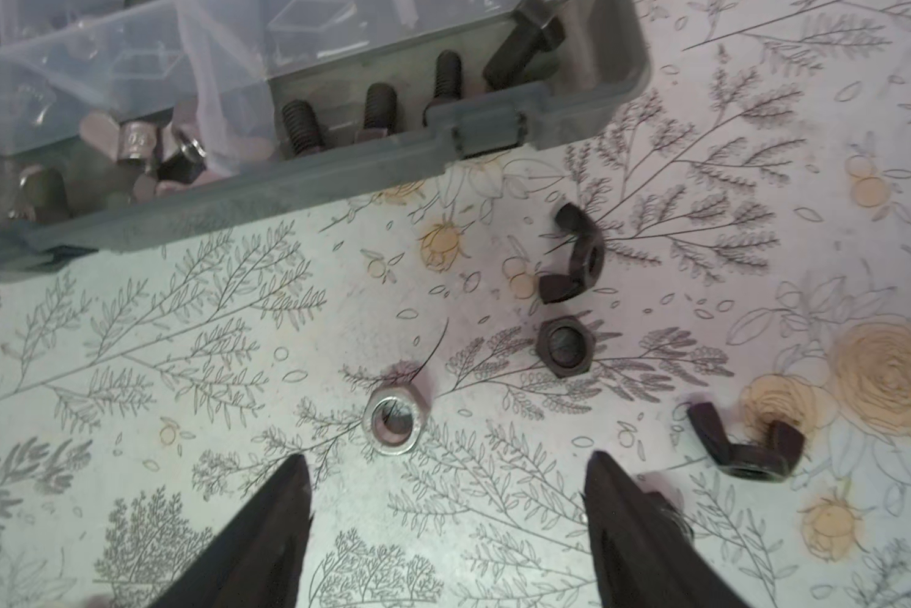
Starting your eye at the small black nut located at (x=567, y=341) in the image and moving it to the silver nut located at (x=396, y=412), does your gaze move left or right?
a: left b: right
a

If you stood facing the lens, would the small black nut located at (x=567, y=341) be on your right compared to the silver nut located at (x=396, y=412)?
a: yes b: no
b

